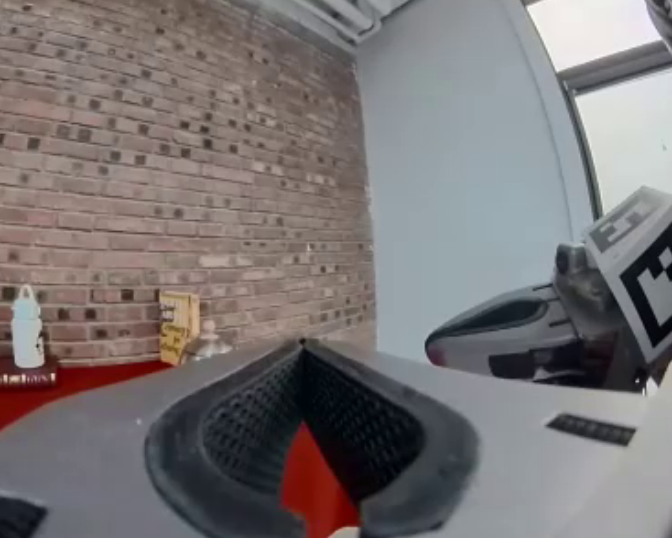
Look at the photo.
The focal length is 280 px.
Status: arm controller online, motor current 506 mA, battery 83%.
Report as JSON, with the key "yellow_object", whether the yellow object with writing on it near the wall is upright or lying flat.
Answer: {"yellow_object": "upright"}
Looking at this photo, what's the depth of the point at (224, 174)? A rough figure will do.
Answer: 98cm
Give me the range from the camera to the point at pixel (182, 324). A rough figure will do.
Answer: 79cm
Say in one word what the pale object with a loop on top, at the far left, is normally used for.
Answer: Drinking
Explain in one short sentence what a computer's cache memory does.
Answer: Cache memory keeps frequently used data close to the processor so it can be reached quickly.
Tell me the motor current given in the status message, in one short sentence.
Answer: The motor current is 506 mA.
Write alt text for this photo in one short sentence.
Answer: A robot gripper reaches over a red surface in a room with a brick wall and a tall window.
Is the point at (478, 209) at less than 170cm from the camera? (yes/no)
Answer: Yes
